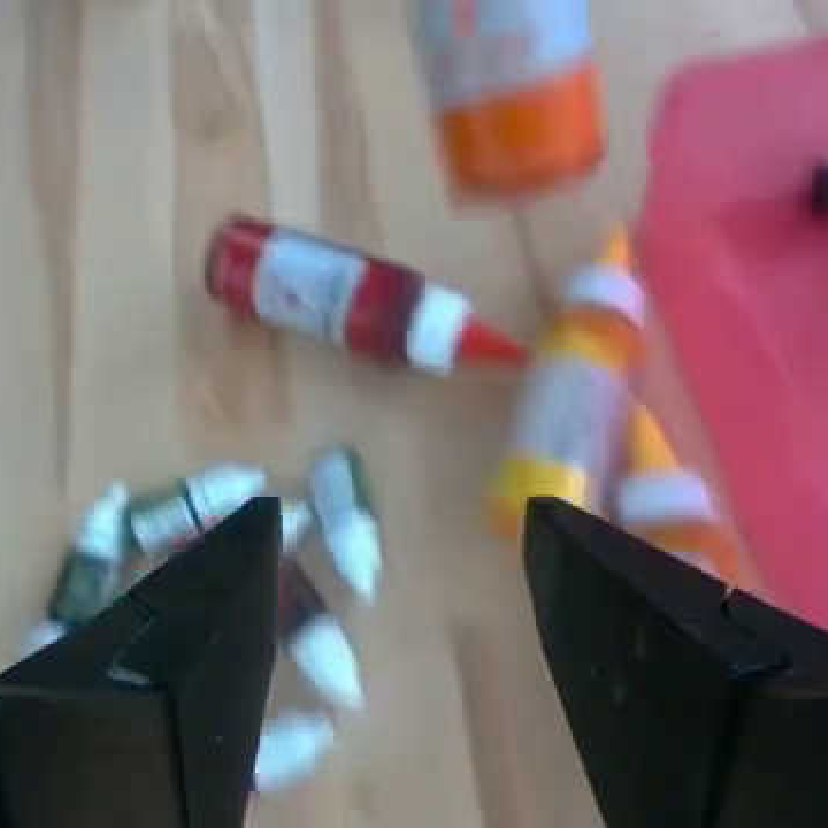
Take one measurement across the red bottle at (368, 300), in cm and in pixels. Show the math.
True size ≈ 3.3 cm
Edges: (353, 350), (381, 261)
Apparent size = sqrt((381 - 353)^2 + (350 - 261)^2) = 93 px
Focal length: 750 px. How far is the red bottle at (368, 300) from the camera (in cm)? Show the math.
Depth = focal length * true size / apparent size = 750 * 3.3 / 93 = 26.6 cm
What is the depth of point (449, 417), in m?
0.271
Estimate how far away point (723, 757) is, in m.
0.062
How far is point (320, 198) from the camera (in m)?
0.316
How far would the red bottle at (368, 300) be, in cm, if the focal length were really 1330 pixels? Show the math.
Depth = focal length * true size / apparent size = 1330 * 3.3 / 93 = 47.2 cm
